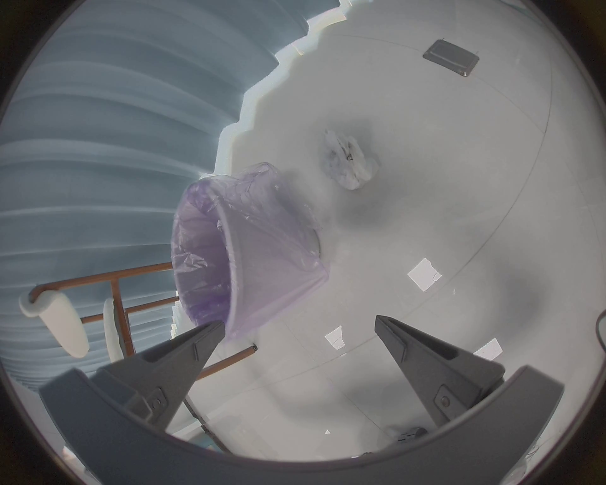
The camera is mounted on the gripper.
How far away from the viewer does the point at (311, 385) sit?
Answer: ~0.403 m
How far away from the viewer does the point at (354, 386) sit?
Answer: ~0.329 m
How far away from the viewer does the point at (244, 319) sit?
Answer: ~0.175 m
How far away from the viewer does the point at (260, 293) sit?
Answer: ~0.177 m
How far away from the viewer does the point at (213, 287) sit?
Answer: ~0.287 m
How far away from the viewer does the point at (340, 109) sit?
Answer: ~0.317 m
